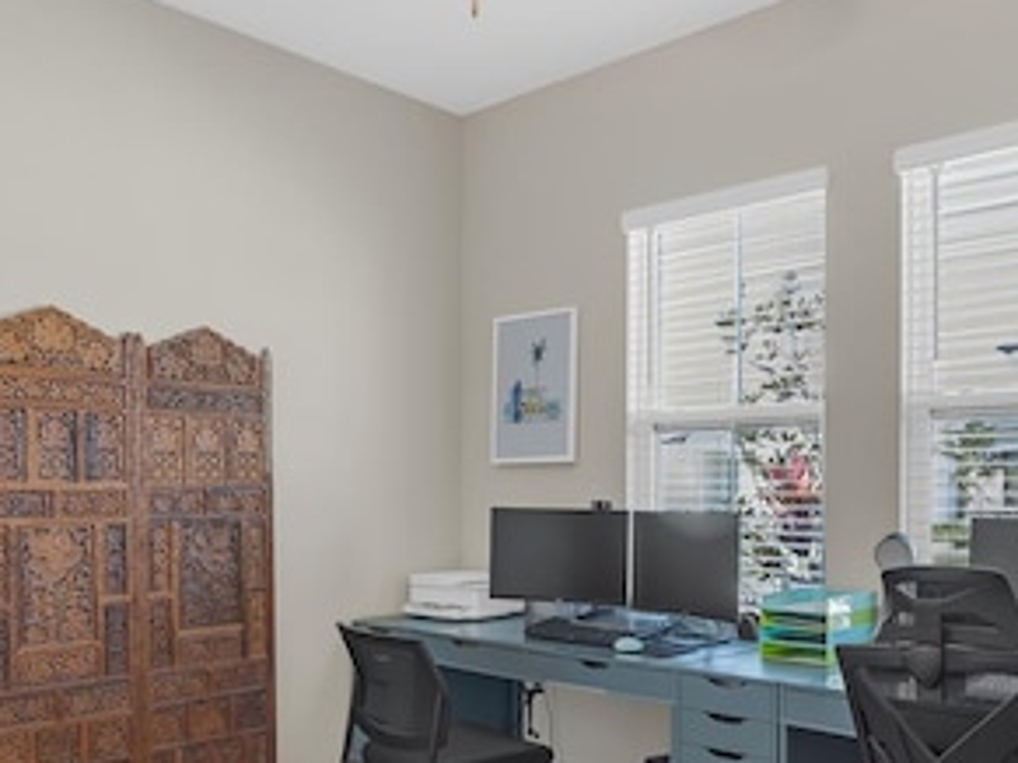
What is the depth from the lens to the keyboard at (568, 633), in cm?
367.6
